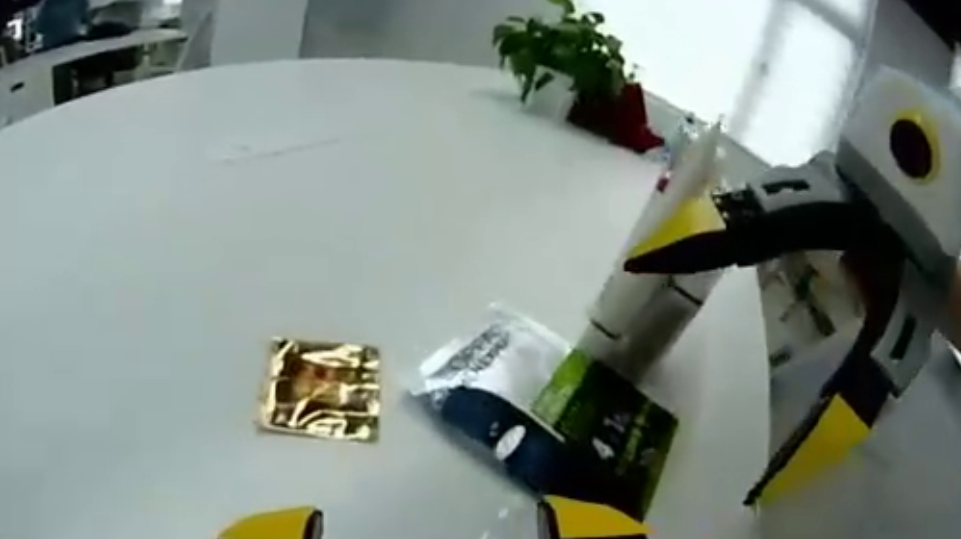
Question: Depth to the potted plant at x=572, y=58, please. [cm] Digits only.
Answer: 79.0

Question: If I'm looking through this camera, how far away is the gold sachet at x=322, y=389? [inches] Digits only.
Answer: 8.2

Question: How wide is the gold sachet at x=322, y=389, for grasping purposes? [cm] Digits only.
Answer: 6.2

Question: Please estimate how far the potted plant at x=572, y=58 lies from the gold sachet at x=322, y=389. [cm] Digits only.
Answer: 96.8

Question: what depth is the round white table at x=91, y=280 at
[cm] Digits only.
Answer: 21.9

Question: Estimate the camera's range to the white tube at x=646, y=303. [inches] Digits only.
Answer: 9.0

